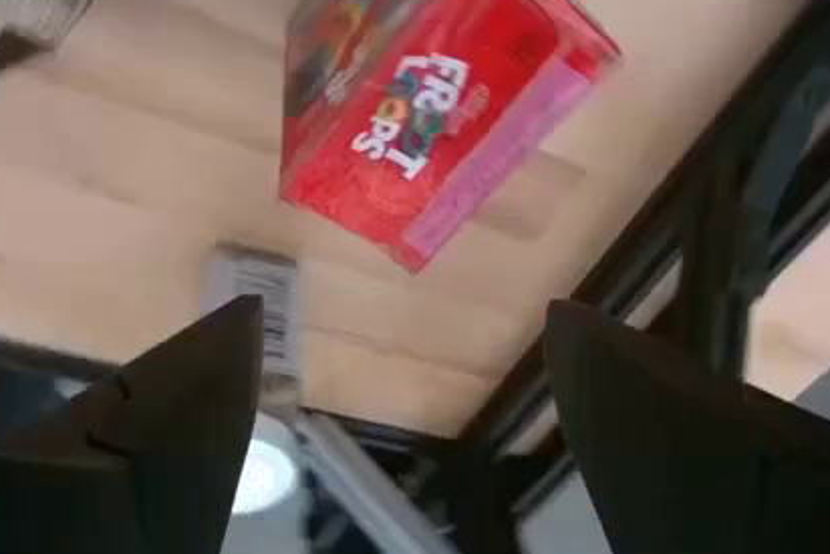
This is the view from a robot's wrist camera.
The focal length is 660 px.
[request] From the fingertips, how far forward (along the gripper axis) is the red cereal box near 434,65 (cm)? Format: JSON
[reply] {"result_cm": 4.1}
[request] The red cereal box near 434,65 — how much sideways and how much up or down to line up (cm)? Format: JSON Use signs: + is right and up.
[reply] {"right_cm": 0.5, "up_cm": 3.6}
